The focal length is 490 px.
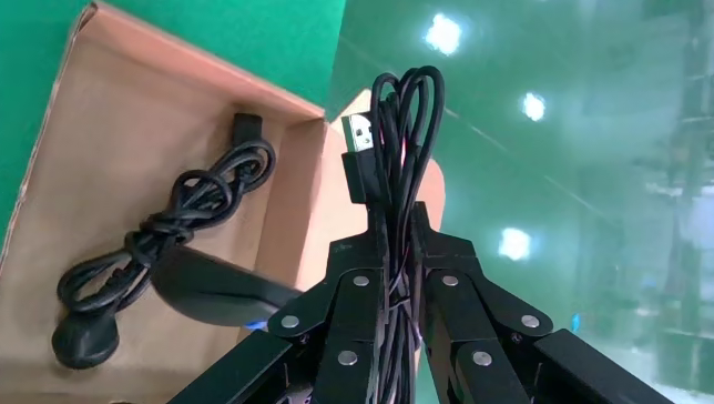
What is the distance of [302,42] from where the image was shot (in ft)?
1.432

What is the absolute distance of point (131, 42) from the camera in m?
0.317

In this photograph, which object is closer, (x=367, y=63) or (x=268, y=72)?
(x=268, y=72)

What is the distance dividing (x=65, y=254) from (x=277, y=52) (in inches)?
8.97

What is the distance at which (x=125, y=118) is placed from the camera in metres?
0.333

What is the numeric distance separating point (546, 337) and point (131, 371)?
12.44 inches

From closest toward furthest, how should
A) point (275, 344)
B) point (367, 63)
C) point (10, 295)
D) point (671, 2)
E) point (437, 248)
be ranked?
point (275, 344) → point (437, 248) → point (10, 295) → point (367, 63) → point (671, 2)

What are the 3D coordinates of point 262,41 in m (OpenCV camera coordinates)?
(-0.079, -0.134, 0.409)

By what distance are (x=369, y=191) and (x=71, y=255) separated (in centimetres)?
24.8

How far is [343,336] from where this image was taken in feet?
0.310

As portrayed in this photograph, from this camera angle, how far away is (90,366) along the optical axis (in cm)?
31.2

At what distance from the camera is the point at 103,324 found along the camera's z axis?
308 mm

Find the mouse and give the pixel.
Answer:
[211, 288]

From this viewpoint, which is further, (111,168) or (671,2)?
(671,2)

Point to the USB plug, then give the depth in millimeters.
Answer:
(359, 137), 149 millimeters

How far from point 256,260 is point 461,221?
4.201 feet

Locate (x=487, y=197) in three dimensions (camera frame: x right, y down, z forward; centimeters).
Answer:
(46.0, -1.7, 169.6)

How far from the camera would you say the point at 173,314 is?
0.350 metres

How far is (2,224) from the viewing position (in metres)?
0.286
